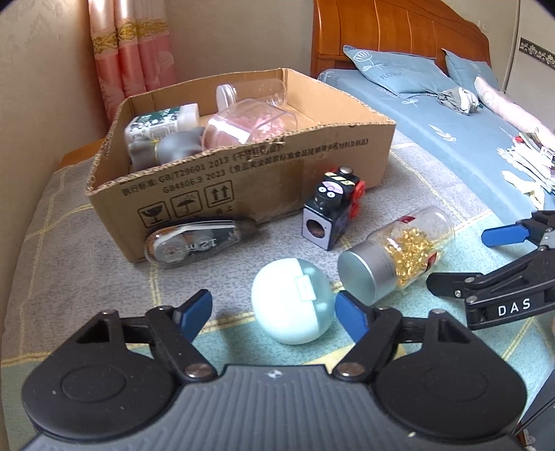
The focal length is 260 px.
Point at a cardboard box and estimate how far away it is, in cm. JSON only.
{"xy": [243, 184], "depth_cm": 17.9}
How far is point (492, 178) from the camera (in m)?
0.486
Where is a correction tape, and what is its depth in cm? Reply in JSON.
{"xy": [197, 243], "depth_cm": 18.1}
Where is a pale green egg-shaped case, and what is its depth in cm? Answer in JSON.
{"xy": [289, 299], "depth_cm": 14.1}
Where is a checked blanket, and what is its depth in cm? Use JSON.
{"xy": [87, 243], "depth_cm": 19.4}
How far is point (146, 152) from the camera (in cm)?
20.0
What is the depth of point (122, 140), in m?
0.230
